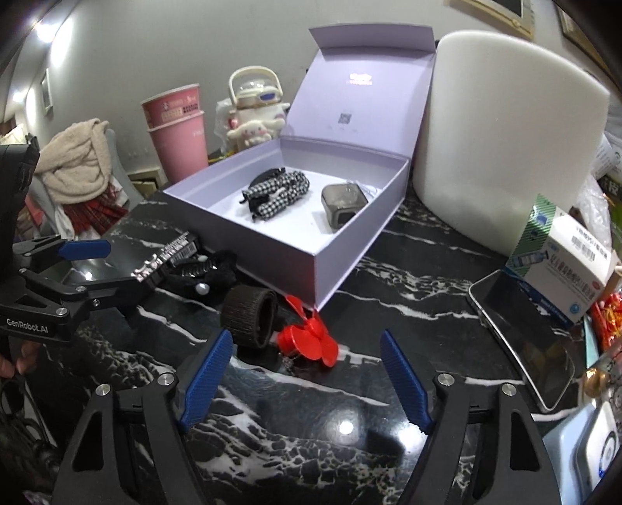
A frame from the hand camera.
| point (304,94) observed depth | 34.0 centimetres |
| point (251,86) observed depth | 32.5 centimetres |
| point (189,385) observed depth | 7.0 centimetres |
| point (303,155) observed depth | 36.3 centimetres |
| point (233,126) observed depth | 35.2 centimetres |
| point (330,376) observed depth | 14.7 centimetres |
